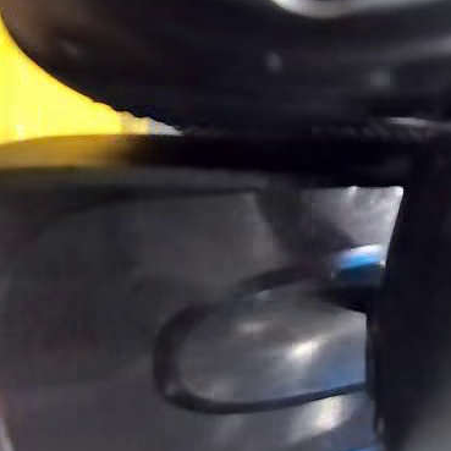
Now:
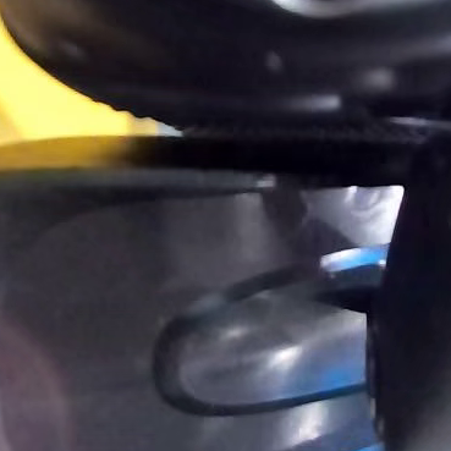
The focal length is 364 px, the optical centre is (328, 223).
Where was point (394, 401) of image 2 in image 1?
on the gripper
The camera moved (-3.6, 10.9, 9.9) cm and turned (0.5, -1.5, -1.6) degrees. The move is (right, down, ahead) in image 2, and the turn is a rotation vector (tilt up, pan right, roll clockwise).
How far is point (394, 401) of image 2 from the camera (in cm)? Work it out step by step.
Match in image 1: it moves with the camera, so can't triangulate
Estimated depth: about 7.1 cm
